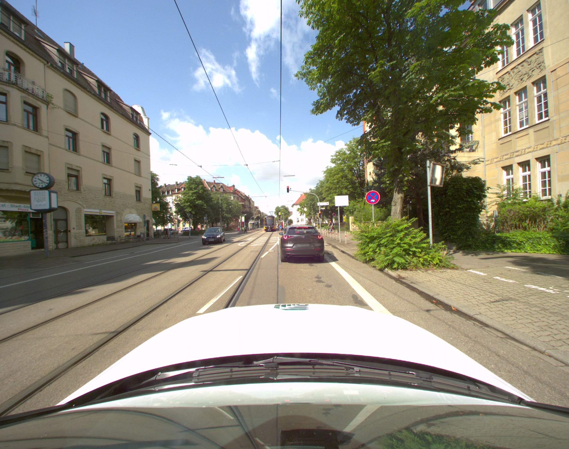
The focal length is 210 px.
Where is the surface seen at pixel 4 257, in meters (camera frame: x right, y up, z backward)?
(-18.14, -2.17, -13.60)

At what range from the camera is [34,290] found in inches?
237

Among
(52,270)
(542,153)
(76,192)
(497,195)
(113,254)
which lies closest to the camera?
(52,270)

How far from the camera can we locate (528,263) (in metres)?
6.10

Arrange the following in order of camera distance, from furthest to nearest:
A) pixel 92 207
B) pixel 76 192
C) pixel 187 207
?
pixel 187 207, pixel 92 207, pixel 76 192

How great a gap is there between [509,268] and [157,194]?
44454mm

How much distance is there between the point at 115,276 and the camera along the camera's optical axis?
7200 millimetres

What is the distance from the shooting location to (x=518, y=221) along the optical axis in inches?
440

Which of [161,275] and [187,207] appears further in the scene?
[187,207]

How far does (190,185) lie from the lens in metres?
47.8

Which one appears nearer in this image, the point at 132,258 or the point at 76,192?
the point at 132,258

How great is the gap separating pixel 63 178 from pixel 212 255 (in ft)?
57.8

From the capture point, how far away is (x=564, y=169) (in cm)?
1025

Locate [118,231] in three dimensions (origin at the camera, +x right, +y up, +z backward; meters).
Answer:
(-19.24, -0.89, -24.16)

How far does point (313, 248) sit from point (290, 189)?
20638 millimetres

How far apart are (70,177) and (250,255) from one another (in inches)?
917

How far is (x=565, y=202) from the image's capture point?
9998mm

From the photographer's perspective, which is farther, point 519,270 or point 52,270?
point 52,270

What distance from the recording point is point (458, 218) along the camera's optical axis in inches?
356

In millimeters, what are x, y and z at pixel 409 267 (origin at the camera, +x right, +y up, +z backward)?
(3781, -1372, -6637)

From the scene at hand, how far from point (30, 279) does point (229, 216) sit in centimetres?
5828

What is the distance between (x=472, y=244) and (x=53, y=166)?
1136 inches

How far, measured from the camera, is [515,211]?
1089cm
